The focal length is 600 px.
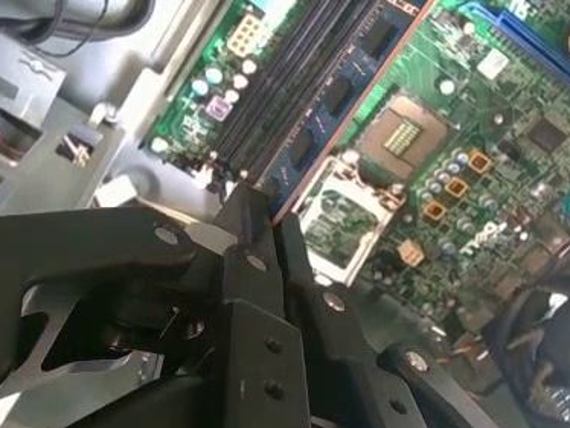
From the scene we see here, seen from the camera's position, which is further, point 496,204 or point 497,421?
point 496,204

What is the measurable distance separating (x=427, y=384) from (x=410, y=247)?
266mm

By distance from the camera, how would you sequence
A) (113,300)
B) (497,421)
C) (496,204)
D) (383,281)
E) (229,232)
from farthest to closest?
(383,281)
(496,204)
(497,421)
(229,232)
(113,300)

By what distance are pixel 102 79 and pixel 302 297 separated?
0.256 m

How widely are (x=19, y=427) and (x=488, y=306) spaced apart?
0.929 ft

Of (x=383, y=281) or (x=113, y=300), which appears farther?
(x=383, y=281)

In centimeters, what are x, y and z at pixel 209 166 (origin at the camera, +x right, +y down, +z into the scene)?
(-4.2, -2.6, 33.3)

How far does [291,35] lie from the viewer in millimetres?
311

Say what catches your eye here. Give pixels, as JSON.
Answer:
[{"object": "ram", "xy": [352, 92]}]

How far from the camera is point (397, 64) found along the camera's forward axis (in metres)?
0.327

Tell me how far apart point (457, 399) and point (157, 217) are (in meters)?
0.065

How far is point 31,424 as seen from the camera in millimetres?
256

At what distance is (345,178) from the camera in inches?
13.77

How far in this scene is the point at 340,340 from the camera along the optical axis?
108 mm

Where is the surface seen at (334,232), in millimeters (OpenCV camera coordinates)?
(30, 11, 372)

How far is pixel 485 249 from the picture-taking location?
383 millimetres

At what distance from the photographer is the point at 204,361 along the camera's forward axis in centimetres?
9.5

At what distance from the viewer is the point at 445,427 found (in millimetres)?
102
